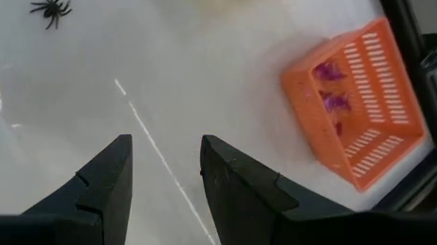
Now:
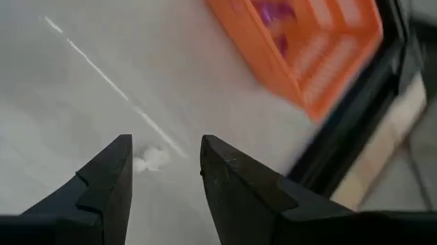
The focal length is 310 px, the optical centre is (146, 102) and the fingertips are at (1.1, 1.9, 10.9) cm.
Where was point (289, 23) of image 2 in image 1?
[346, 114]
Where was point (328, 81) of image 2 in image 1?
[376, 162]
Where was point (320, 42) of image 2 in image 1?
[371, 133]
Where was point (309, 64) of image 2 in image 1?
[360, 148]
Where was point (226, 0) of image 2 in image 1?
[299, 87]
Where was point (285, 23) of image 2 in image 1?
[342, 114]
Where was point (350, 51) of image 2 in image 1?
[397, 143]
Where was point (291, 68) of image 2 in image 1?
[344, 148]
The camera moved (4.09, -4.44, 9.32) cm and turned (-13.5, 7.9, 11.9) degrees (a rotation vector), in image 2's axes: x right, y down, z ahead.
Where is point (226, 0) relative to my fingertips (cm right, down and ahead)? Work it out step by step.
Match in image 1: (299, 87)
Lens distortion: small, but there's too little parallax to triangulate reliably
Depth: about 22.5 cm
Right of the camera = (x - centre x) * depth / focal length = (226 - 146) * 22.5 / 310 = 5.8 cm
Down from the camera = (y - centre y) * depth / focal length = (0 - 102) * 22.5 / 310 = -7.4 cm
From the fingertips = (right, down, depth) - fingertips = (5.8, -7.4, 22.5) - (1.1, 1.9, 10.9) = (4.7, -9.3, 11.6) cm
Between the fingers? no
